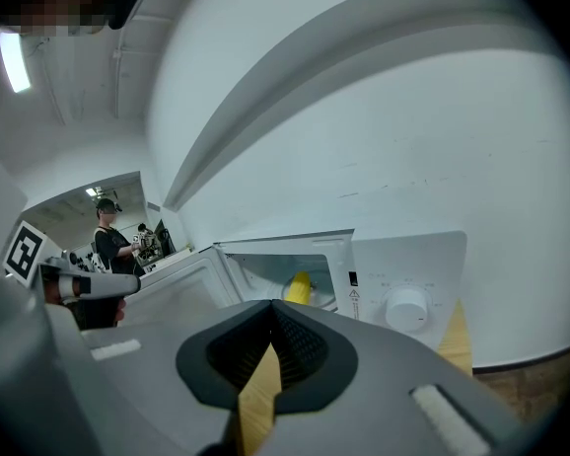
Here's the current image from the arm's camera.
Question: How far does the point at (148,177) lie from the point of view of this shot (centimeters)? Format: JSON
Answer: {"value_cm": 164.8}

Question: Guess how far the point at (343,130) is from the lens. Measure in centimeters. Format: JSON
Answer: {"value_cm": 42.0}

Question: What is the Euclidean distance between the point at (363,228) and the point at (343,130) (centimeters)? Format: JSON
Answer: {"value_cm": 43.1}

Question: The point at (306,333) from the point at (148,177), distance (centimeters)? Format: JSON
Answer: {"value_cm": 269.9}

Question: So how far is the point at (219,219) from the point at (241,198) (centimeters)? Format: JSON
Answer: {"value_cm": 36.4}

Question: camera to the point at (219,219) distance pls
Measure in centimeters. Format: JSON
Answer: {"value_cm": 108.0}

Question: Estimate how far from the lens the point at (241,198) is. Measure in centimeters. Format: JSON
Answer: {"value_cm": 83.7}

